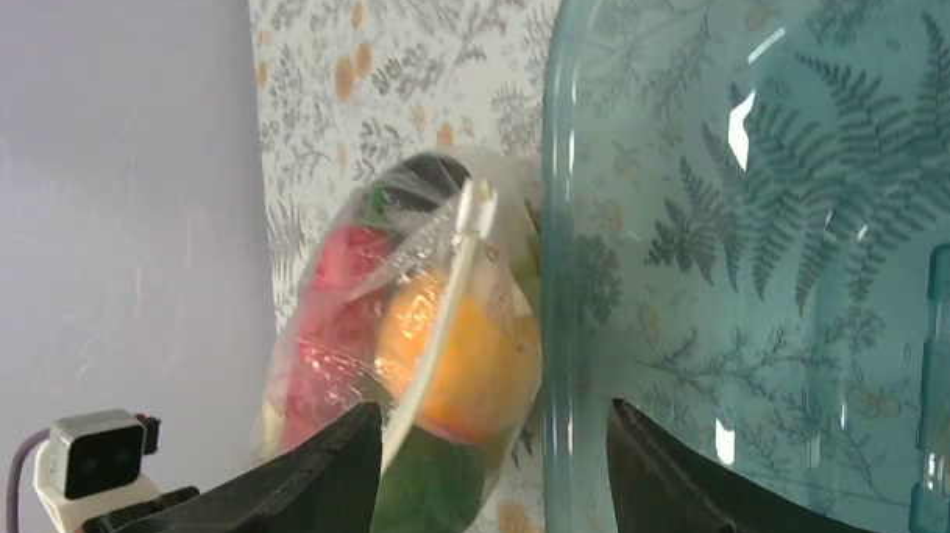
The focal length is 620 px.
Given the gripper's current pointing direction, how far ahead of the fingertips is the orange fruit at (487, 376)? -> 6.1 cm
